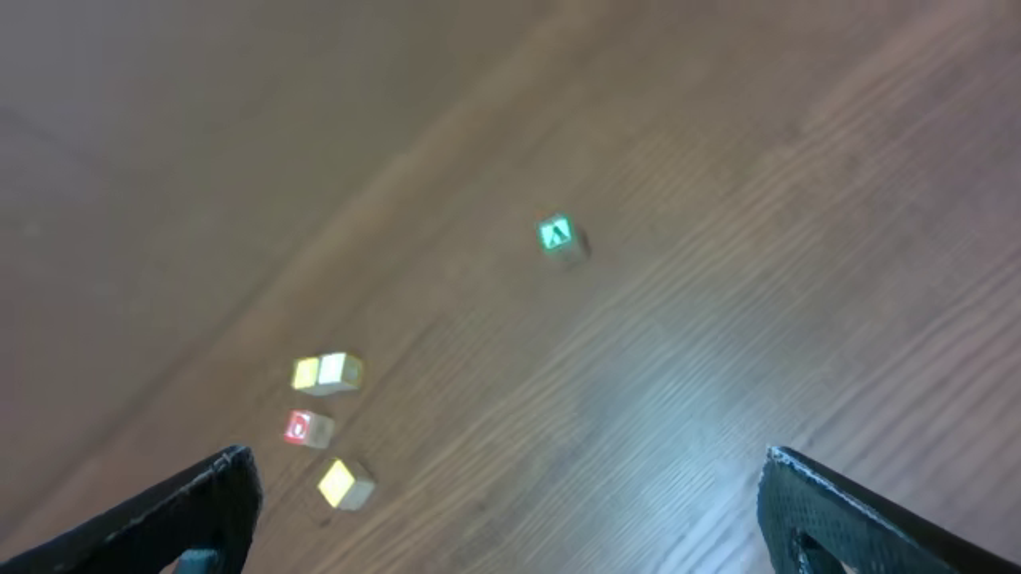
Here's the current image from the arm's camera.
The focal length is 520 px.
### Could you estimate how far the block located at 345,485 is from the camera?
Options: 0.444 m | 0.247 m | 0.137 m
0.444 m

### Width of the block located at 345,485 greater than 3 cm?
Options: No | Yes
Yes

